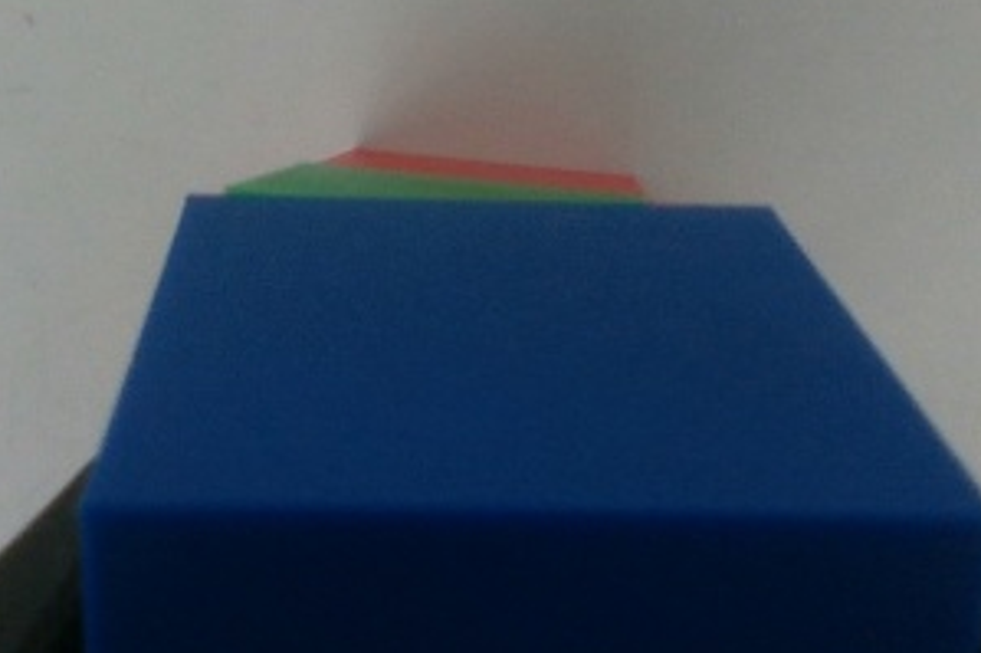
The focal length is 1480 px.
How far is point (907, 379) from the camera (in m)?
0.25
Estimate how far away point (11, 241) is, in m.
0.26
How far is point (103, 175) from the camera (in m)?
0.26
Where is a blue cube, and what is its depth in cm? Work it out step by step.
Location: (526, 484)
Endpoints: (90, 484), (972, 484)
Size in pixels = 972 - 90 = 882 px
Real size ≈ 5.9 cm
Distance from the camera = focal length × real size / size in pixels = 1480 × 5.9 / 882 = 9.9 cm
